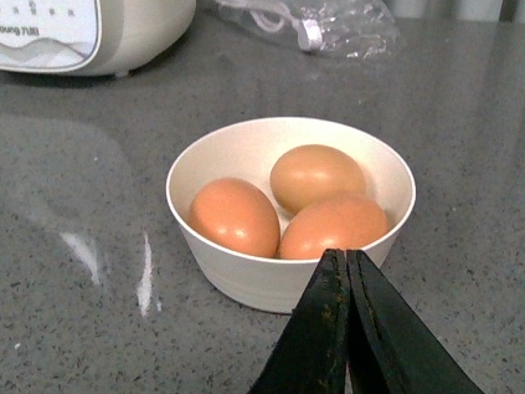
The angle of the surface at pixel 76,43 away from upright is 0 deg.
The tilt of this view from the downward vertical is 53 deg.
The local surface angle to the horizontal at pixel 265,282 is 73 deg.
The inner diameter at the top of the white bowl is 111 millimeters.
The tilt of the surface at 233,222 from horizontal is 20 deg.
